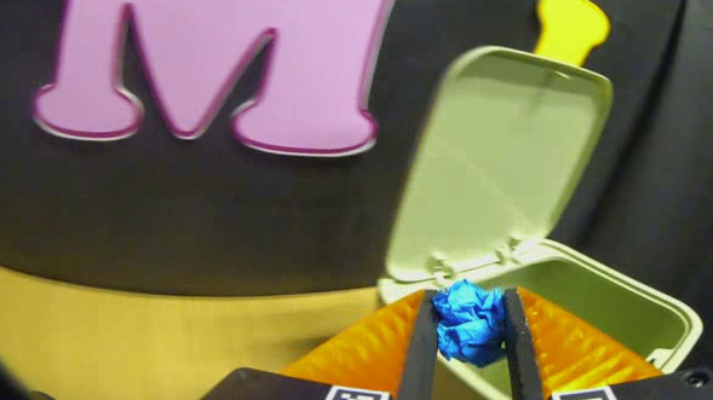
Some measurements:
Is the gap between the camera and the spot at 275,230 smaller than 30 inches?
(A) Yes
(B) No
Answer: (A)
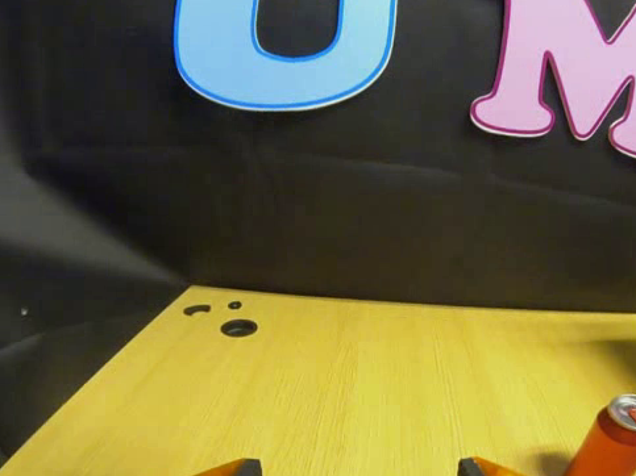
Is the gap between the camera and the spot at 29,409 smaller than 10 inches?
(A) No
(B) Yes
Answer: (A)
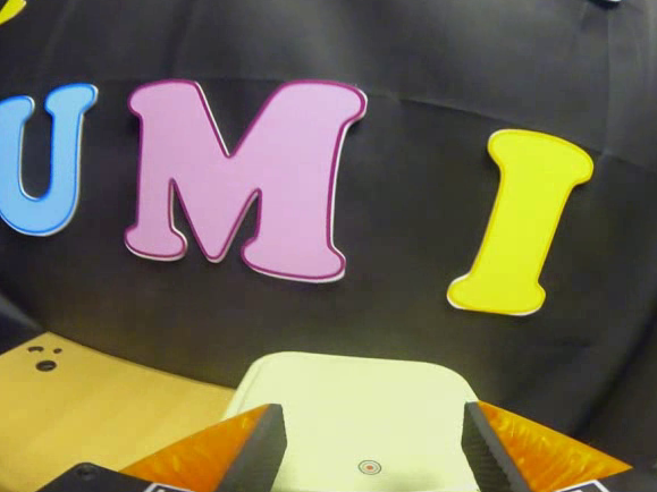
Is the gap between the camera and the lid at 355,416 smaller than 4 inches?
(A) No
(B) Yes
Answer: (A)
